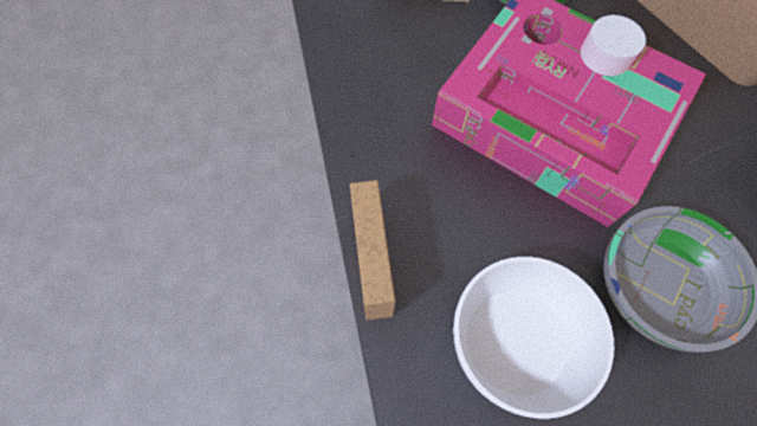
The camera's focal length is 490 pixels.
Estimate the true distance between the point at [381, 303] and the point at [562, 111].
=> roughly 20.0 centimeters
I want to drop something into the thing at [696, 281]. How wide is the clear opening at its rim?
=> roughly 8.8 centimeters
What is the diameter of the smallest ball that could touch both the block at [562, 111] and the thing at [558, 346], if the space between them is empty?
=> roughly 6.4 centimeters
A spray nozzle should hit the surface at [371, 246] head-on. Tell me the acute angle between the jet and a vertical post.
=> roughly 0°
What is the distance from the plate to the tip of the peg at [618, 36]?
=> roughly 2.0 centimeters
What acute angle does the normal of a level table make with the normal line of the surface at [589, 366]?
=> roughly 74°
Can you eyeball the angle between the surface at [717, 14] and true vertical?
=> roughly 0°
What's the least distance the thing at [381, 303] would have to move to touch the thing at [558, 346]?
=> roughly 3.7 centimeters
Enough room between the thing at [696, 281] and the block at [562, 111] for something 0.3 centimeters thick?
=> yes
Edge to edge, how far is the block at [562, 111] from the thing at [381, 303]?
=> roughly 8.5 centimeters
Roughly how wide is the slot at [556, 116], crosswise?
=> roughly 3.7 centimeters
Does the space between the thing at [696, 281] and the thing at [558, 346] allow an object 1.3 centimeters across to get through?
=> yes
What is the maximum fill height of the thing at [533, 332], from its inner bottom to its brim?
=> roughly 3.7 centimeters
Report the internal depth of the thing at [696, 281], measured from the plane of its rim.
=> roughly 2.3 centimeters
